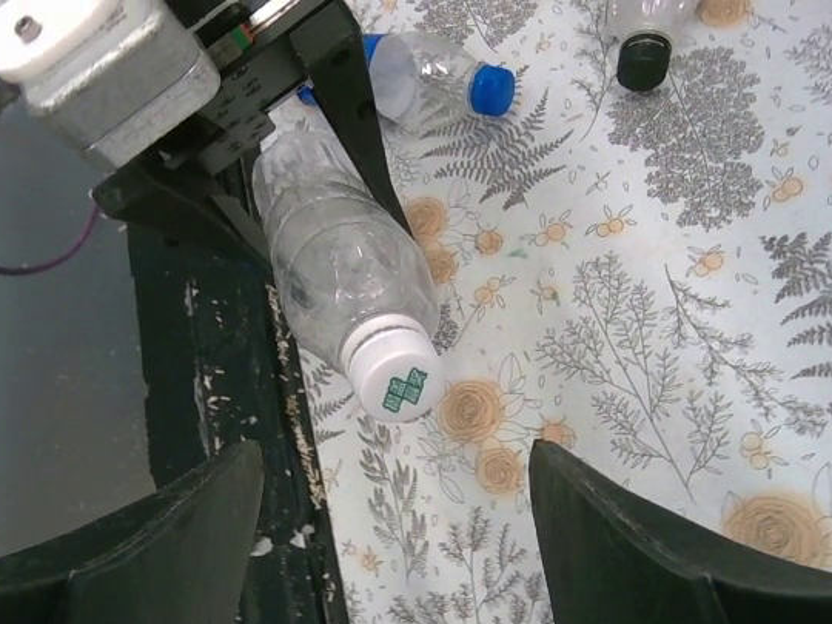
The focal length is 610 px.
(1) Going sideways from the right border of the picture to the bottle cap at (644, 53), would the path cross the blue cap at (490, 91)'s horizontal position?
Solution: no
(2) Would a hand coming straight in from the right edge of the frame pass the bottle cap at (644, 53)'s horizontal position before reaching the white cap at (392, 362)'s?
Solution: yes
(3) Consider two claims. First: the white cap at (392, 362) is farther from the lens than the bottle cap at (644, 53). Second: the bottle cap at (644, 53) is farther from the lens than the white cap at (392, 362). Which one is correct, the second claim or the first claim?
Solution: the second claim
